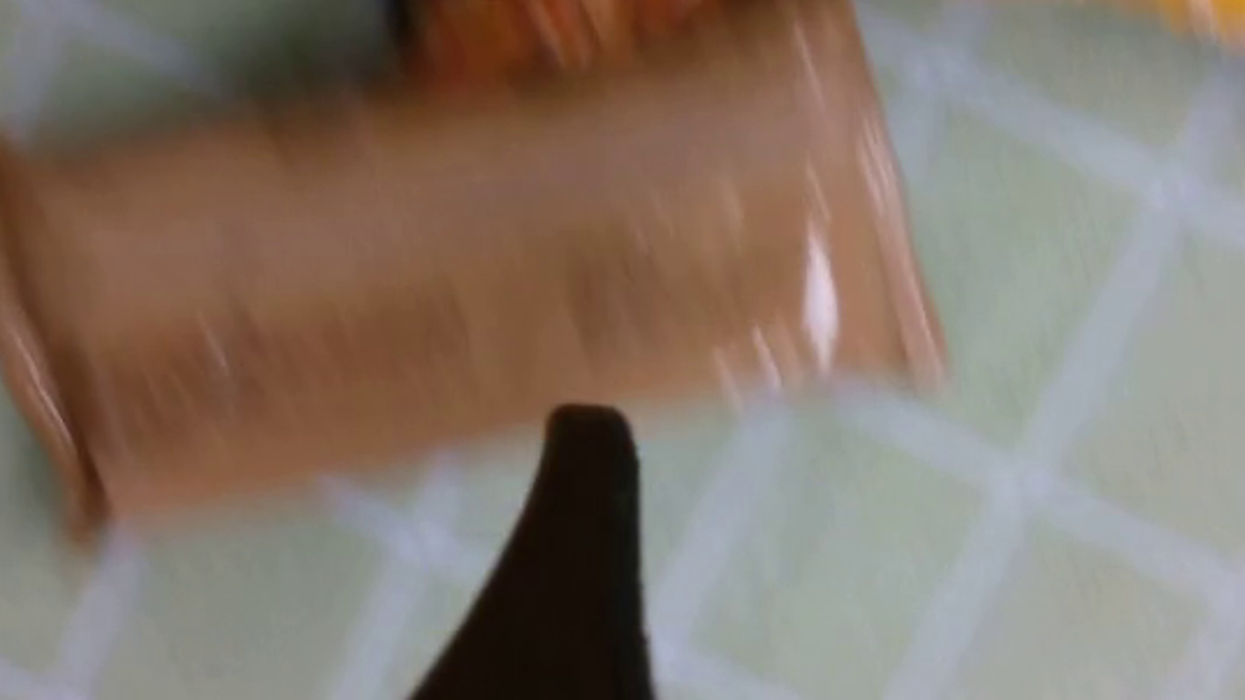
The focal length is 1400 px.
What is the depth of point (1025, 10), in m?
0.20
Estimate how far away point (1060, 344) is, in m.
0.21
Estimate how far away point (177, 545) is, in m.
0.21
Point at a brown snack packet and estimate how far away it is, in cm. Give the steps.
Location: (437, 270)
Edge pixels: (406, 90), (469, 437)
Size in pixels = sqrt((469 - 406)**2 + (437 - 90)**2) = 353 px
Physical size ~ 5.0 cm
Distance = focal length * physical size / size in pixels = 1400 * 5.0 / 353 = 19.8 cm
